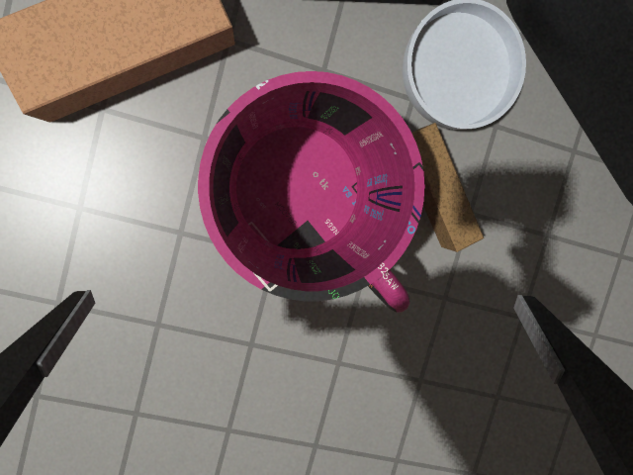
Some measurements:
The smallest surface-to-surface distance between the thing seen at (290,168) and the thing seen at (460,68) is 0.04 m.
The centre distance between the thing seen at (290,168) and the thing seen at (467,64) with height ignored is 0.11 m.
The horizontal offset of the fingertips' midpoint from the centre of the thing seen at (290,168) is 0.03 m.
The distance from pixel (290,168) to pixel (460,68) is 0.11 m.
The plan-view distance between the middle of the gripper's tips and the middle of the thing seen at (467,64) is 0.14 m.
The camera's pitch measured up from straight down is 10°.
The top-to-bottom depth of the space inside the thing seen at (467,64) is 0.01 m.
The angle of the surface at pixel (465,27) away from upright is 90°.
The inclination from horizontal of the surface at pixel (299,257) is 80°.
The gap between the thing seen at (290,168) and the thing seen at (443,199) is 0.02 m.
